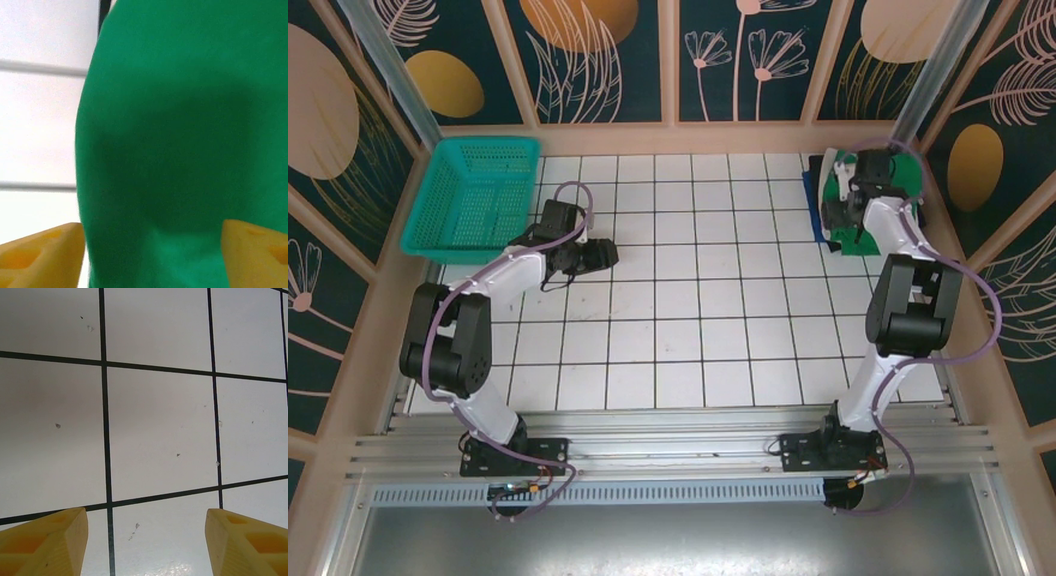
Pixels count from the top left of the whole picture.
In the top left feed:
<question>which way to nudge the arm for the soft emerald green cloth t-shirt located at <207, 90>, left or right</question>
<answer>right</answer>
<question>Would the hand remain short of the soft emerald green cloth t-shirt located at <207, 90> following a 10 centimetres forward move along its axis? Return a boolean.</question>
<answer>false</answer>
